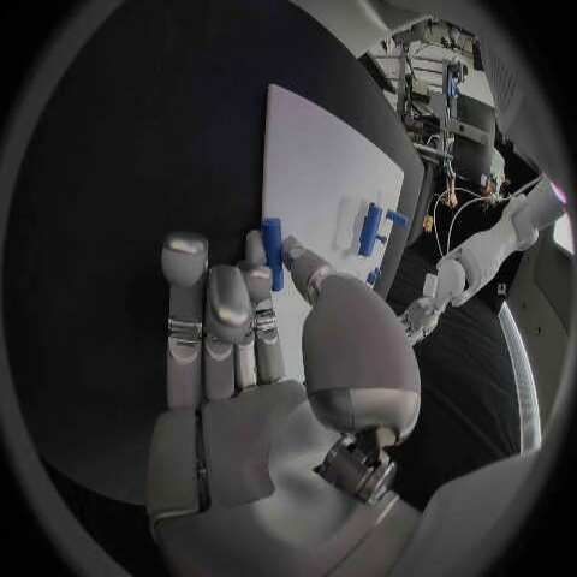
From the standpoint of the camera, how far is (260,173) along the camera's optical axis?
0.109m

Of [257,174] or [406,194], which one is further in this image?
[406,194]

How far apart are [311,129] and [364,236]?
134 millimetres

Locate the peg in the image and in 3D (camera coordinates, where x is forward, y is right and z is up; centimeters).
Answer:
(273, 249), at (13.1, -0.9, 2.5)

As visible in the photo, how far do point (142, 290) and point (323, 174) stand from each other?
17.5cm

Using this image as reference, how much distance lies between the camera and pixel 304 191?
136mm

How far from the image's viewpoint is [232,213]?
11.0cm

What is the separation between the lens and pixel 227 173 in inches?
3.75

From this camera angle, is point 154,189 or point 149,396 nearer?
point 154,189

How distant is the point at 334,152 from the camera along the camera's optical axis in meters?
0.137

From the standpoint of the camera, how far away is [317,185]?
0.468ft

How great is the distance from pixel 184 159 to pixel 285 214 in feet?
0.283

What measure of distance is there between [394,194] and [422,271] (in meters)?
2.405

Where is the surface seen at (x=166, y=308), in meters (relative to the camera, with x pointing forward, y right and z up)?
(0.105, -0.091, -0.013)

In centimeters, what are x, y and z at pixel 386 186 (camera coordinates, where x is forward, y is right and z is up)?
(23.7, 18.7, 14.8)

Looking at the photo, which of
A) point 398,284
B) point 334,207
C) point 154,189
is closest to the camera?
point 154,189

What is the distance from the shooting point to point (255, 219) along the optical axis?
12.4 cm

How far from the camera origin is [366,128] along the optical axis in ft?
0.499
